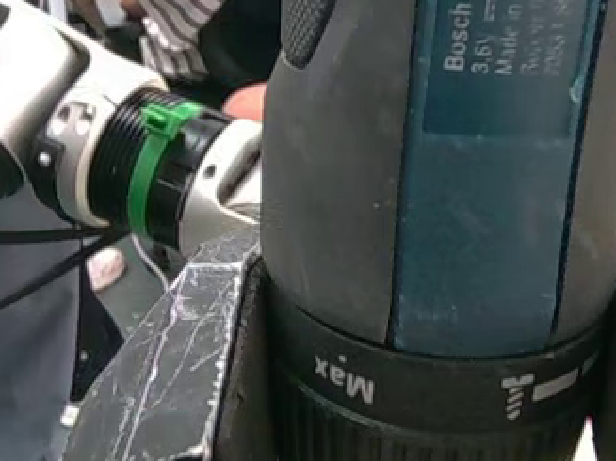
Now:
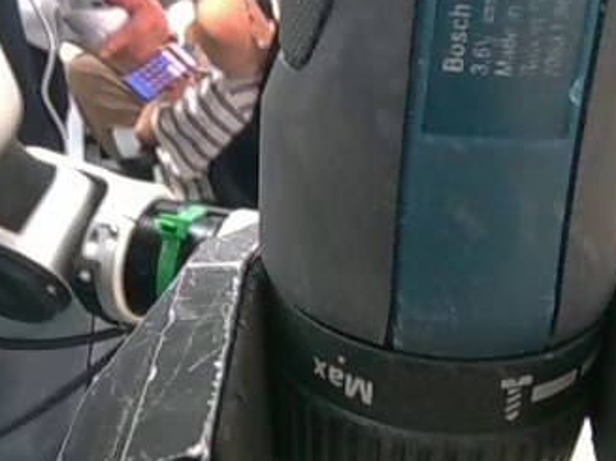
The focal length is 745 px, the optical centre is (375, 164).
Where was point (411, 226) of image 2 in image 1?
moved
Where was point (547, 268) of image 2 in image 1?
on the gripper
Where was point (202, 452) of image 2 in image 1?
on the gripper
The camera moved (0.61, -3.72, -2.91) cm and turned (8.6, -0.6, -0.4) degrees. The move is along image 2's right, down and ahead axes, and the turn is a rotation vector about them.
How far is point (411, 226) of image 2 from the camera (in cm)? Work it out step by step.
In image 1: it moved, so can't triangulate
Depth ≈ 6.4 cm
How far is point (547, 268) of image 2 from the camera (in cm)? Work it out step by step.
In image 1: it moves with the camera, so can't triangulate
Depth ≈ 6.8 cm
